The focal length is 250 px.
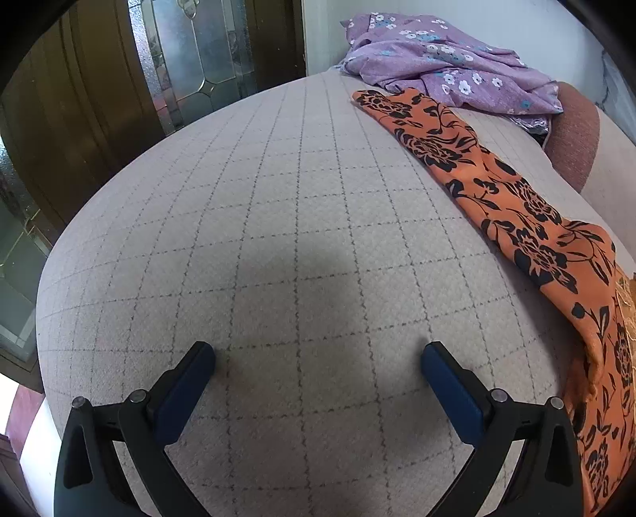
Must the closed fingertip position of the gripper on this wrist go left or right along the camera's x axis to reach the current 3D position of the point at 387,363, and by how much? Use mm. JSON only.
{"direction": "right", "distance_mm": 34}

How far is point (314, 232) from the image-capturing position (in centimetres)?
15.4

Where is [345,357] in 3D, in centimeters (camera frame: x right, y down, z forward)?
(1.3, 4.0, 11.0)

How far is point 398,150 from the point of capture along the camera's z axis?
0.703 ft

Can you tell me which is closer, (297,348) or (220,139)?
(297,348)

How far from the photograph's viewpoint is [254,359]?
110 mm

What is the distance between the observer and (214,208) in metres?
0.172

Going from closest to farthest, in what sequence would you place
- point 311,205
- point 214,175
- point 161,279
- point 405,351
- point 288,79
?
point 405,351 < point 161,279 < point 311,205 < point 214,175 < point 288,79

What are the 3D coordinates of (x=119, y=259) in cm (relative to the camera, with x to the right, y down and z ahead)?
(-15.9, -1.0, 14.9)

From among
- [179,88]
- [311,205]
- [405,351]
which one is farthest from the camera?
[179,88]

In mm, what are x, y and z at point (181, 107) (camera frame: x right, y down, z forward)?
(-396, -479, 509)

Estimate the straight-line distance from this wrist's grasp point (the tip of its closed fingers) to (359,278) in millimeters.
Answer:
39

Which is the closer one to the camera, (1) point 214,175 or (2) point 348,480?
(2) point 348,480

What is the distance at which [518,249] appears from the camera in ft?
0.396

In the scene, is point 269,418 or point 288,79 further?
point 288,79

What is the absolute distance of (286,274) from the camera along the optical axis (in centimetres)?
13.6

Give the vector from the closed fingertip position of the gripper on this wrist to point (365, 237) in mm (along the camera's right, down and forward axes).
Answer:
(31, -57, 20)

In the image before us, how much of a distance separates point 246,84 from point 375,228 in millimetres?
784

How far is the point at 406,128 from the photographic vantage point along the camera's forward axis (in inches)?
9.22

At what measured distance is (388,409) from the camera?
0.311ft

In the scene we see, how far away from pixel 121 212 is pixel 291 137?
199 millimetres

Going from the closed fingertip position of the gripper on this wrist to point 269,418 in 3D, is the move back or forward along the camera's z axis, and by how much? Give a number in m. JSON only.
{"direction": "back", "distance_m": 0.036}

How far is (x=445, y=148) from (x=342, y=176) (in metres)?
0.137

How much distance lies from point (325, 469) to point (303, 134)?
0.282m

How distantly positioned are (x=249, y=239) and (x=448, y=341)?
133 mm

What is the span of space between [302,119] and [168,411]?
31.3 cm

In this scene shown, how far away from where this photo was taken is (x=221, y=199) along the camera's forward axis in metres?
0.178
